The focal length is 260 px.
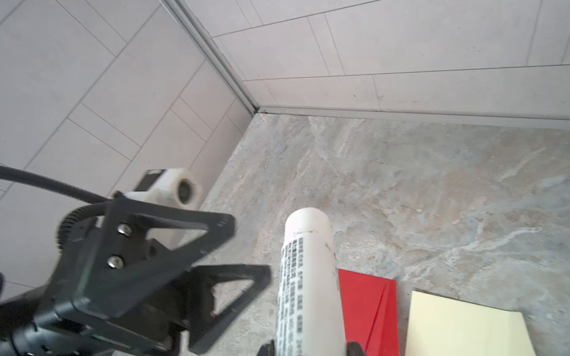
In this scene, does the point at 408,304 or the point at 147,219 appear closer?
the point at 147,219

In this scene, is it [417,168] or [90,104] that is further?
[90,104]

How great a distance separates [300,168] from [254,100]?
32.8 centimetres

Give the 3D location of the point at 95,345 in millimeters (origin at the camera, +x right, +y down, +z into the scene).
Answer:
(-126, 105, 175)

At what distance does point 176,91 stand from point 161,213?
0.593m

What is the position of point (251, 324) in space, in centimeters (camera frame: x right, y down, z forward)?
(-6.0, 24.7, 45.6)

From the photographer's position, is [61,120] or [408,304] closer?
[408,304]

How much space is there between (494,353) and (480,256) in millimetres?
113

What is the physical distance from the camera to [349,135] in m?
0.572

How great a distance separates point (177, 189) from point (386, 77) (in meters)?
0.444

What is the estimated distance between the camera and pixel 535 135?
1.258 feet

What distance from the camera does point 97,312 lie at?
0.139m

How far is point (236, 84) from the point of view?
2.581ft

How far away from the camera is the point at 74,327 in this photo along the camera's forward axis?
0.155 meters

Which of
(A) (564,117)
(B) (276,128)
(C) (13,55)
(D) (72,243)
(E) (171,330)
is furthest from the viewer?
(B) (276,128)

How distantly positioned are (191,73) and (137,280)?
0.656 meters

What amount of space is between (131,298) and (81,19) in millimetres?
607

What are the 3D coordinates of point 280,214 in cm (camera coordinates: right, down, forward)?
(-0.9, 7.6, 55.5)

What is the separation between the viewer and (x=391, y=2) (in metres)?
0.416

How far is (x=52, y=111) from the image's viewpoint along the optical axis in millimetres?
543

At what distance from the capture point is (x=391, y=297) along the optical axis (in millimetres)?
353

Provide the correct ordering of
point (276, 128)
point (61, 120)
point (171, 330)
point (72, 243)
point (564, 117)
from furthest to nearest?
point (276, 128) > point (61, 120) > point (564, 117) > point (171, 330) > point (72, 243)

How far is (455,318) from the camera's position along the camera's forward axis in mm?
311
